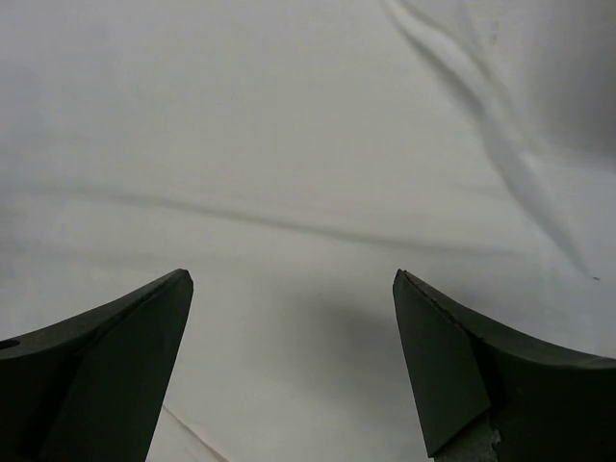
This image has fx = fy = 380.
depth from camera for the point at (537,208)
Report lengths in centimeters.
22.0 centimeters

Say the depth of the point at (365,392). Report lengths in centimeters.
26.1 centimeters

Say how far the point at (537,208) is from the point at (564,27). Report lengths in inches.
4.0 inches

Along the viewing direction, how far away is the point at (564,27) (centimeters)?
20.8 centimeters

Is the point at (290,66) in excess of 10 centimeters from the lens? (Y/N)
Y

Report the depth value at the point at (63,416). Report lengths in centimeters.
7.2 centimeters

